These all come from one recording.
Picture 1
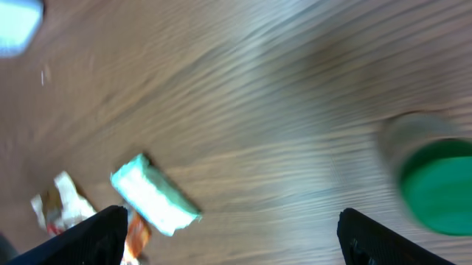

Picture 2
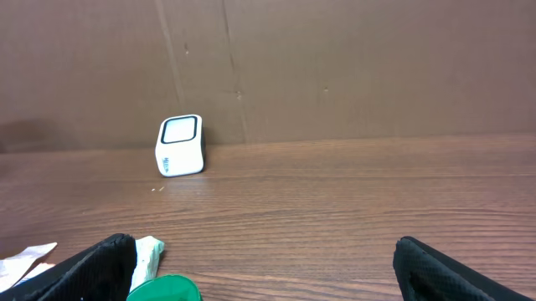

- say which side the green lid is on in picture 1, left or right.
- Right.
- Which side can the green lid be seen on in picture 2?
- Left.
